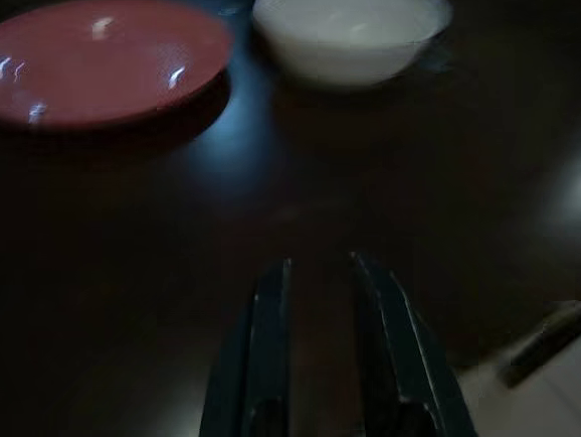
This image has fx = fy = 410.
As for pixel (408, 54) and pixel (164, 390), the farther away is pixel (408, 54).
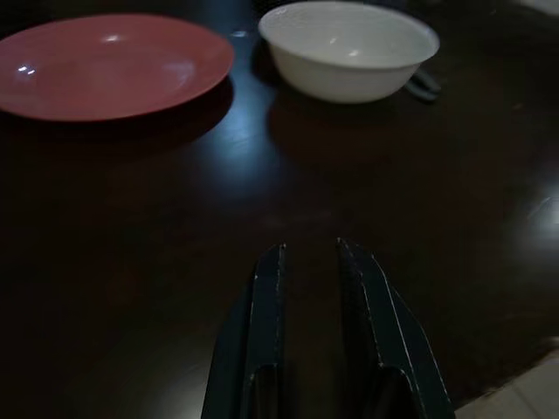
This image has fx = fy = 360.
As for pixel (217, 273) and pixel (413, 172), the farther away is pixel (413, 172).
